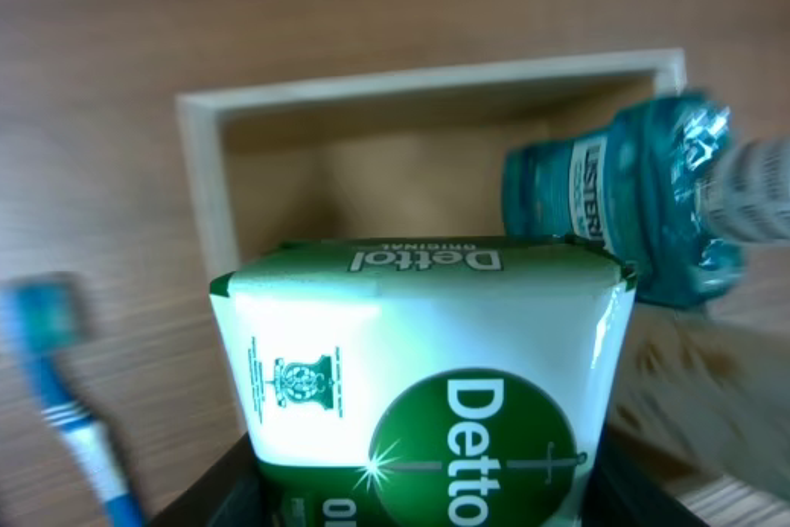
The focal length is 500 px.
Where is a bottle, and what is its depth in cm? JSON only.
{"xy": [649, 186], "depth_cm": 17.3}
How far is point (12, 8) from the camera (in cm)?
21.9
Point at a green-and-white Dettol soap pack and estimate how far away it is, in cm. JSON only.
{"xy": [425, 349], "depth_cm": 6.3}
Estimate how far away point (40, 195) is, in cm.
22.5
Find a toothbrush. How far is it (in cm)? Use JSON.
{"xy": [40, 300], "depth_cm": 22.4}
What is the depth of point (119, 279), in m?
0.23
